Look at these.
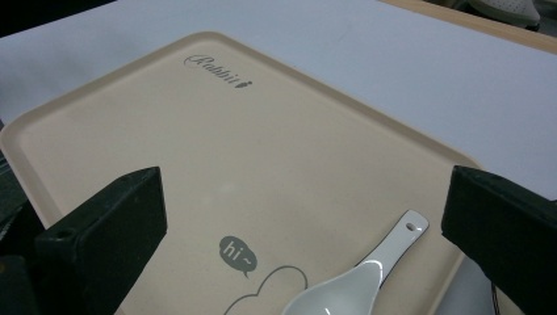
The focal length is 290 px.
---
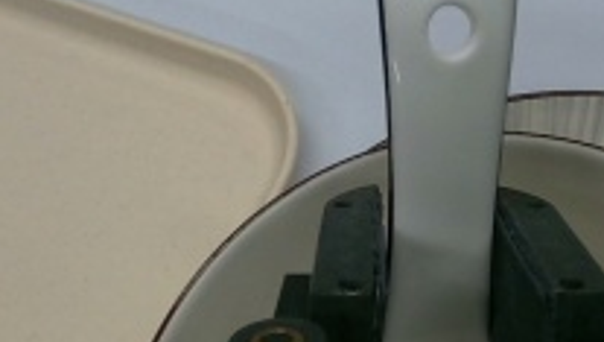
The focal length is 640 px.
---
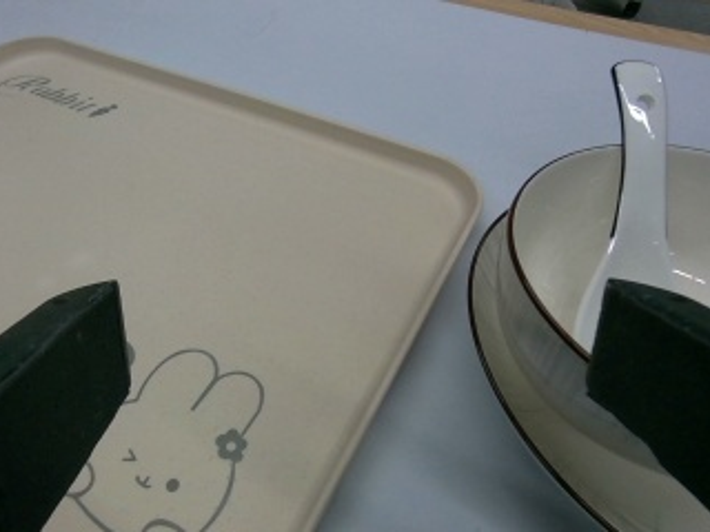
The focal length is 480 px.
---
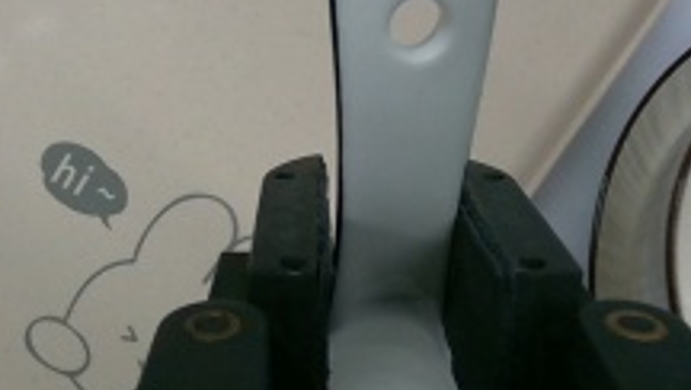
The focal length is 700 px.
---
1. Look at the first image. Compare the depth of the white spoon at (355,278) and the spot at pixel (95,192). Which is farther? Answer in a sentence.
Of the two, the white spoon at (355,278) and the spot at pixel (95,192), the farther is the spot at pixel (95,192).
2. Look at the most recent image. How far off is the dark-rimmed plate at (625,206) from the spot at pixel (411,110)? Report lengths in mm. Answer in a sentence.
As the crow flies, the spot at pixel (411,110) to the dark-rimmed plate at (625,206) is 113 mm.
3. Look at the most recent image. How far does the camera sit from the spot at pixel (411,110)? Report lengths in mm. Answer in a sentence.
Seen from the camera, the spot at pixel (411,110) lies at a depth of 85 mm.
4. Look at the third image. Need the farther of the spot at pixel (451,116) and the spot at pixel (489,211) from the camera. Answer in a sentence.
Ranking the spot at pixel (451,116) and the spot at pixel (489,211) by depth, the farther comes out as the spot at pixel (451,116).
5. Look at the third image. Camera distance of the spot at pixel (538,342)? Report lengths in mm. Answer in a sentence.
In camera coordinates, the spot at pixel (538,342) has a depth of 140 mm.
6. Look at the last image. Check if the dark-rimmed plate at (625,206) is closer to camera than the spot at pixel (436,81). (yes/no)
no
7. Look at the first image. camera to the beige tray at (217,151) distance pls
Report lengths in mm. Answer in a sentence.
The camera sees the beige tray at (217,151) at a depth of 257 mm.
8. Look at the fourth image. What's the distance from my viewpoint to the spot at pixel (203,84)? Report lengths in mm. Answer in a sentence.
The distance from the camera to the spot at pixel (203,84) comes out to 218 mm.
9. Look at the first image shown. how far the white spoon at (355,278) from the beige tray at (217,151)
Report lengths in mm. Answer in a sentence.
The estimated distance from the beige tray at (217,151) to the white spoon at (355,278) is 152 mm.
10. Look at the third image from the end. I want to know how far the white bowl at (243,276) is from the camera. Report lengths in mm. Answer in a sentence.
By my estimate, the white bowl at (243,276) is 89 mm from the camera.
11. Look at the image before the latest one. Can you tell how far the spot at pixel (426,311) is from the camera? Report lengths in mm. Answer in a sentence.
Seen from the camera, the spot at pixel (426,311) lies at a depth of 202 mm.
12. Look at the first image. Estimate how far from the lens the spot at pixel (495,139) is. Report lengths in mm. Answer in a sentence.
The distance from the camera to the spot at pixel (495,139) is 254 mm.
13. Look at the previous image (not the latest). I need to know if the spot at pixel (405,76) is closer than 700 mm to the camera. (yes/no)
yes
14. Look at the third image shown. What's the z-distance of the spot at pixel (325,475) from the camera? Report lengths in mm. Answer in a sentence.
Seen from the camera, the spot at pixel (325,475) lies at a depth of 166 mm.
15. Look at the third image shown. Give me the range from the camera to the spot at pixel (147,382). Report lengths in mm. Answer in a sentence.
The spot at pixel (147,382) is at a depth of 184 mm.
